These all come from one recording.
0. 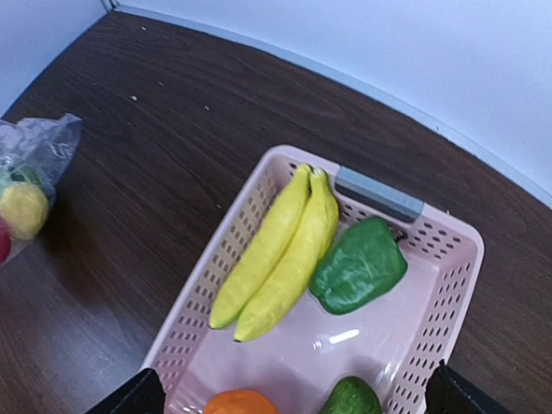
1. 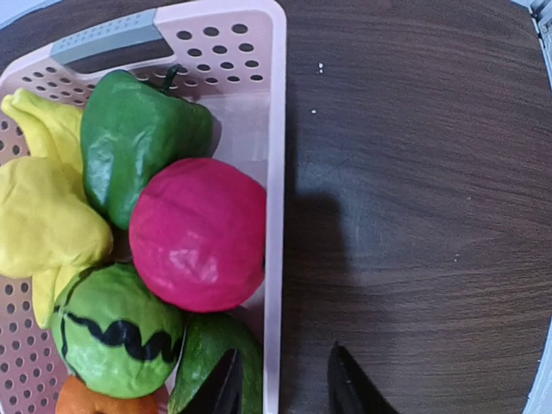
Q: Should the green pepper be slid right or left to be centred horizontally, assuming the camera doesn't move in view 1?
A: Right.
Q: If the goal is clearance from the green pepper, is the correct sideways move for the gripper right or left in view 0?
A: Left.
